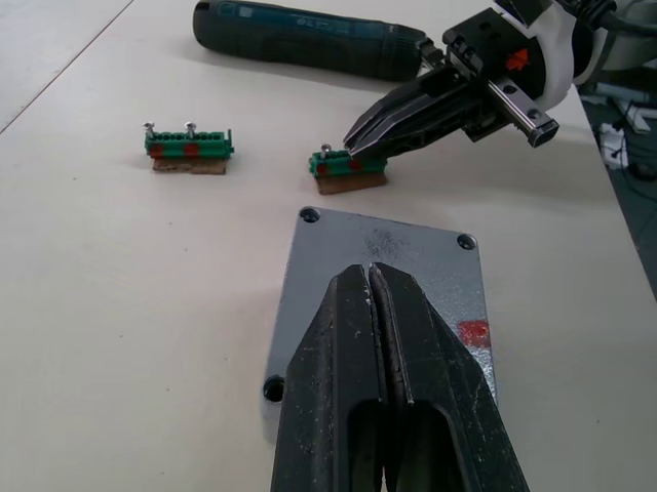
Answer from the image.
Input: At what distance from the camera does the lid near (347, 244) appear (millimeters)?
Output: 154 mm
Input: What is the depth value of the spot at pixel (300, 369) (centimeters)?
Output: 6.6 cm
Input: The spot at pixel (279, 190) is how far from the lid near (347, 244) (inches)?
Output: 3.8 in
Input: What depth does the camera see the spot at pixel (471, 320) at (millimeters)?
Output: 137 mm
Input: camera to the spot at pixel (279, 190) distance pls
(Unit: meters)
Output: 0.237 m
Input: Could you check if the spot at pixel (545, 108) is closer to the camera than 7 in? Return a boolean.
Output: false
